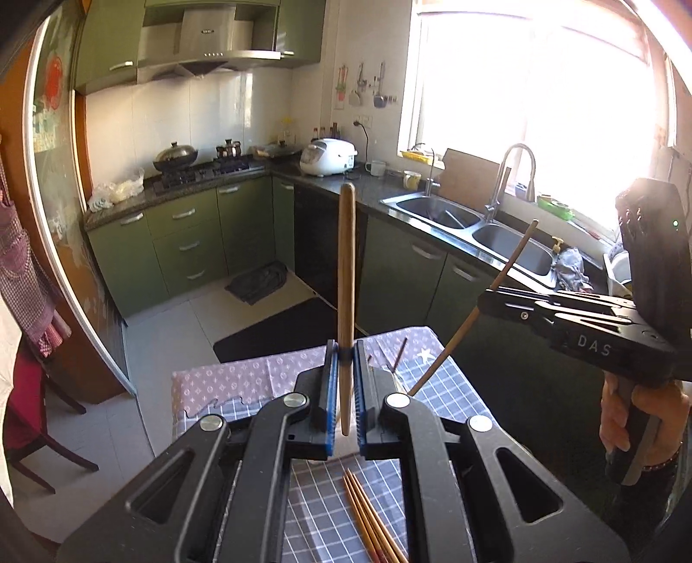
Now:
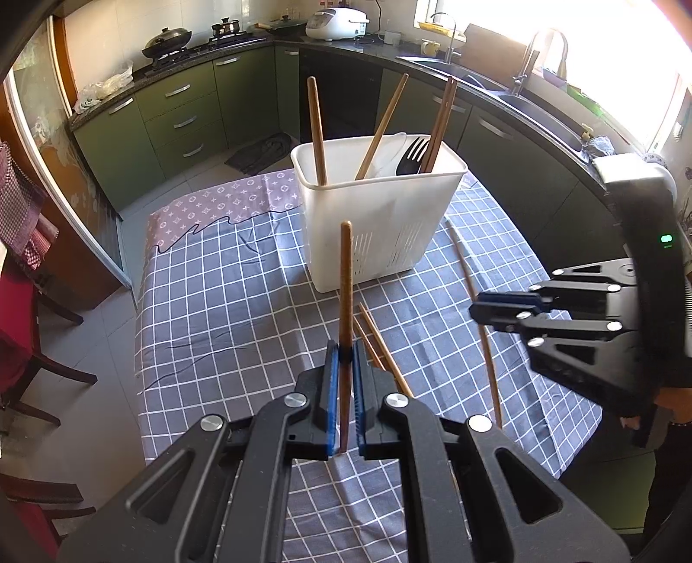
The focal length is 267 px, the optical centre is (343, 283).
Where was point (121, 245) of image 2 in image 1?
[126, 351]
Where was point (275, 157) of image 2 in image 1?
[271, 288]
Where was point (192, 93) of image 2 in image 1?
[196, 217]
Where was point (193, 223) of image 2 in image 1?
[212, 396]
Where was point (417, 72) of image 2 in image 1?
[397, 221]
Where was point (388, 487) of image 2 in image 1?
out of view
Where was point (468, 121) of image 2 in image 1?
[443, 271]
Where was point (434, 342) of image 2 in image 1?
[392, 494]
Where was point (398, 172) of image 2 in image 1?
hidden
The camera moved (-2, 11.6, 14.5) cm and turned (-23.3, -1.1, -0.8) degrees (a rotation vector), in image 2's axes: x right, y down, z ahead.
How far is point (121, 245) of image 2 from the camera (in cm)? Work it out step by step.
Match in image 1: (126, 351)
Lens distortion: too large to triangulate
Depth by eye ≈ 115.2 cm
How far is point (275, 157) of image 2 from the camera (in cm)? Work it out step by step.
Match in image 1: (271, 288)
Lens distortion: too large to triangulate
Depth by eye ≈ 158.2 cm
